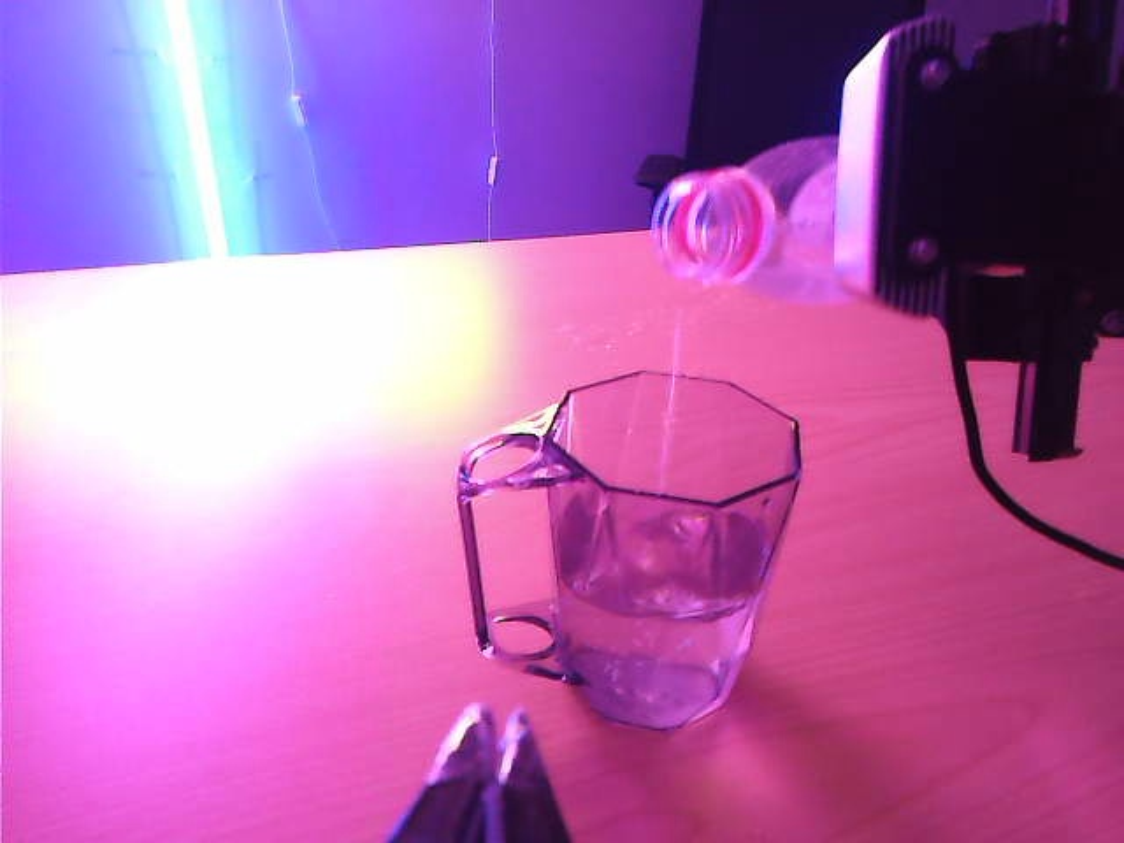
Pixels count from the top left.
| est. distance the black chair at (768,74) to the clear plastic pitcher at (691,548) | 1.695 m |
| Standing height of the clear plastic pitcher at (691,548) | 0.103 m |
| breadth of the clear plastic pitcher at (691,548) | 0.097 m |
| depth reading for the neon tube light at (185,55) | 1.552 m |
